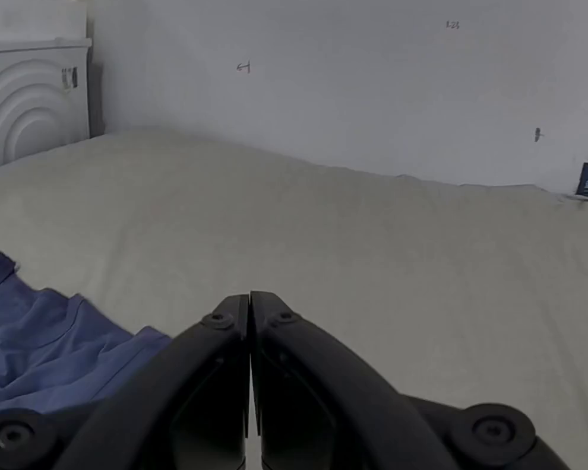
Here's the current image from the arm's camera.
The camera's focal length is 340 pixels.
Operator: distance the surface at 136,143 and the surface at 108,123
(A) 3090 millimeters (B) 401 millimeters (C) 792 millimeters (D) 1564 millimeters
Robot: B
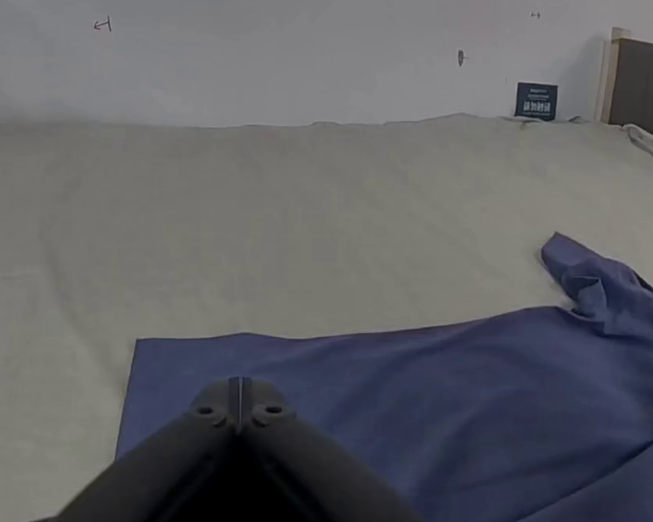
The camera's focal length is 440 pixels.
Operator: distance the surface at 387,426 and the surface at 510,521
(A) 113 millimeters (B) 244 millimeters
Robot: A
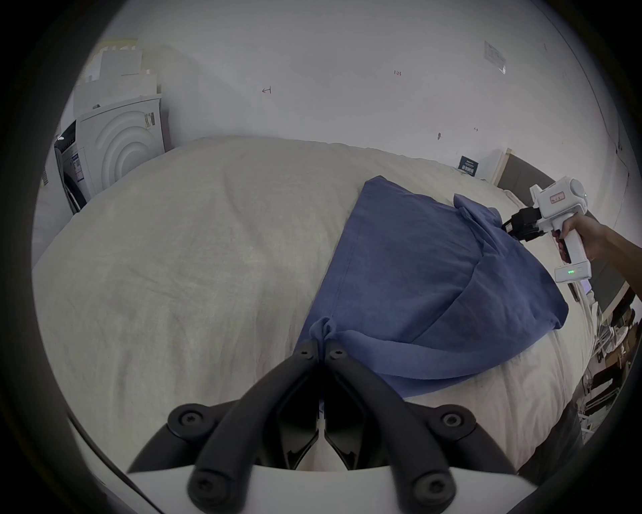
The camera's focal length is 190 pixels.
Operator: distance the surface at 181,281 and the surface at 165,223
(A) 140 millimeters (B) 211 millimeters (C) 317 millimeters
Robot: A
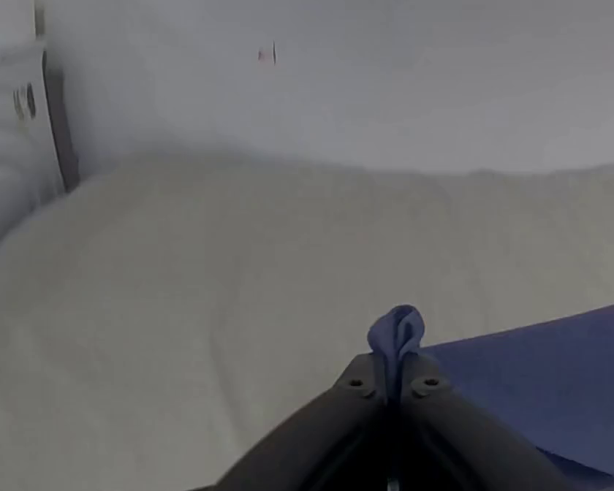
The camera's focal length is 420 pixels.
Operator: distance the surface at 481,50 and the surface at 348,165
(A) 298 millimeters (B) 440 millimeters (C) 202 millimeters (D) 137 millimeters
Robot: B
